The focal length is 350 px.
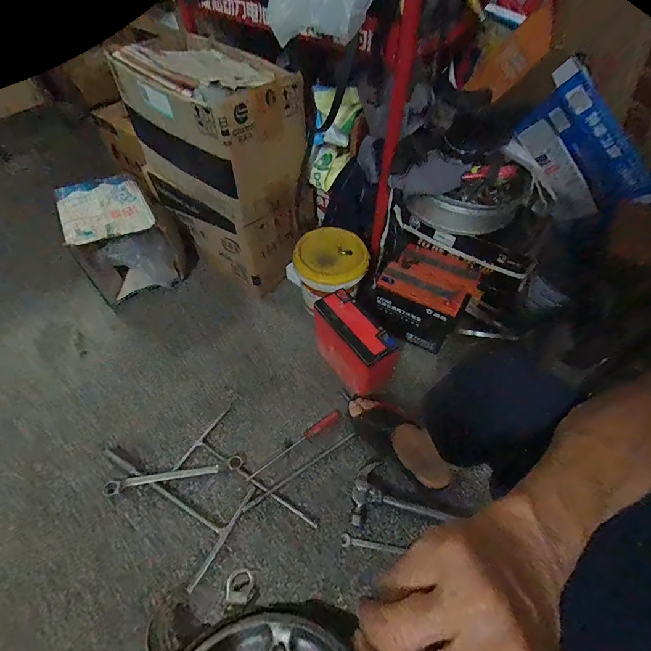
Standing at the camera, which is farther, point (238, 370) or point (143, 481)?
point (238, 370)

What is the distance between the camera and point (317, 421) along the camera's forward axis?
0.754m

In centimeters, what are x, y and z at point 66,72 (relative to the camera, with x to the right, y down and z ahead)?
(-103.4, -101.0, 139.8)

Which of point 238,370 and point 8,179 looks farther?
point 8,179

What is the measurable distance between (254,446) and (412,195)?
25.28 inches

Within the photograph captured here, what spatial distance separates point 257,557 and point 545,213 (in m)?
0.939

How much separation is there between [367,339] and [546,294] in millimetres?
472

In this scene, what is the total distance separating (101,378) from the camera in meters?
0.830

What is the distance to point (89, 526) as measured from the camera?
0.631 metres

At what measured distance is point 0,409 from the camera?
0.792 m

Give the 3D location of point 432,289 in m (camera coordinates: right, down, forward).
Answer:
(0.238, -0.080, 0.779)

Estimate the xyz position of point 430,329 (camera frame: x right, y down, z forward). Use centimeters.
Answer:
(24.3, 0.9, 81.1)

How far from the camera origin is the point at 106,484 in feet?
2.193

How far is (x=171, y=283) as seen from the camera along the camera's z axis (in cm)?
96.6

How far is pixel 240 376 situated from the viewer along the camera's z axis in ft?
2.721

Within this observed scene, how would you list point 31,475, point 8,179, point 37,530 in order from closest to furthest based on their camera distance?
point 37,530
point 31,475
point 8,179

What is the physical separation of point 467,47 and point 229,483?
3.073 ft

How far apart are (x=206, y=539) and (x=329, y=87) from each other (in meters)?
0.877

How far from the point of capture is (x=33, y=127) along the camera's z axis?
141.8 cm

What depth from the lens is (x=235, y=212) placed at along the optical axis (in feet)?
2.514

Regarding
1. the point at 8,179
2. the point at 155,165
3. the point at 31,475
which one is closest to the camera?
the point at 31,475

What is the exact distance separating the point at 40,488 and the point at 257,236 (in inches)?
26.33

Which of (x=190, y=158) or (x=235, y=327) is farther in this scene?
(x=235, y=327)
